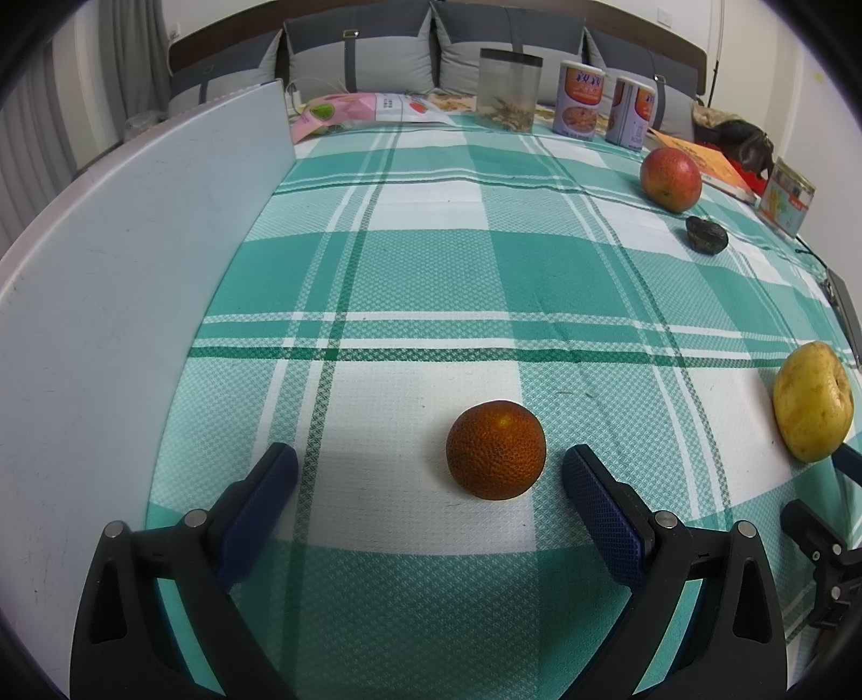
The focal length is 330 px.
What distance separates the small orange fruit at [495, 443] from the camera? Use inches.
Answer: 3.5in
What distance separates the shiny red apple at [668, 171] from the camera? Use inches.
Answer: 8.2in
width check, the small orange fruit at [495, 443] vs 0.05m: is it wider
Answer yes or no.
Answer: no
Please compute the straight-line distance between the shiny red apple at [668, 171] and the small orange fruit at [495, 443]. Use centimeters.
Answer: 30.2cm
